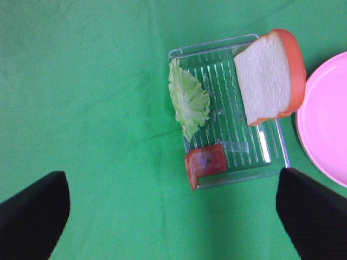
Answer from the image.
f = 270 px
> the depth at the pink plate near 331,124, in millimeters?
Estimated at 406 millimeters.
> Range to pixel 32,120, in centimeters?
Somewhere near 42.5 centimeters.
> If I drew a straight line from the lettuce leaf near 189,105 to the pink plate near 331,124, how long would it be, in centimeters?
approx 21.4 centimeters
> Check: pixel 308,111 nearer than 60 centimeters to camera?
Yes.
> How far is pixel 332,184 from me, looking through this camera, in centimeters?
It's 40.5 centimeters away.
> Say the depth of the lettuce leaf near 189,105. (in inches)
Roughly 16.0 inches from the viewpoint.
